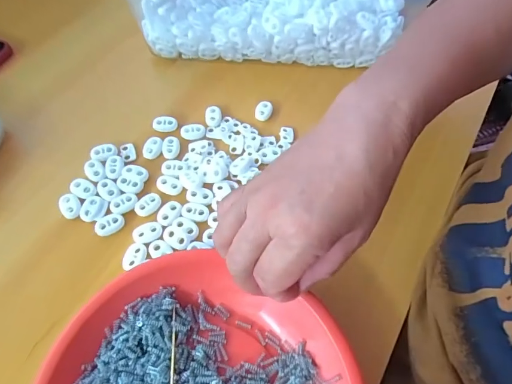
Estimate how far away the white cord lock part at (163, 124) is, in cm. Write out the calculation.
Endpoints: (152, 124), (178, 124)
Real size: about 2.4 cm
Apparent size = 178 - 152 = 26 px
Focal length: about 360 px
Distance = focal length * real size / apparent size = 360 * 2.4 / 26 = 33.2 cm
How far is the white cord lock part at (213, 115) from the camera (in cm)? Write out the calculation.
Endpoints: (213, 105), (213, 127)
Real size: about 2.0 cm
Apparent size = 127 - 105 = 22 px
Distance = focal length * real size / apparent size = 360 * 2.0 / 22 = 32.7 cm
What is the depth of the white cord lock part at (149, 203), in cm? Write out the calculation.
Endpoints: (136, 214), (159, 196)
Real size: about 2.4 cm
Apparent size = sqrt((159 - 136)^2 + (214 - 196)^2) = 29 px
Distance = focal length * real size / apparent size = 360 * 2.4 / 29 = 29.8 cm
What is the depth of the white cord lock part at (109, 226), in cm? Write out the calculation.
Endpoints: (94, 230), (124, 218)
Real size: about 2.6 cm
Apparent size = sqrt((124 - 94)^2 + (230 - 218)^2) = 32 px
Distance = focal length * real size / apparent size = 360 * 2.6 / 32 = 29.2 cm
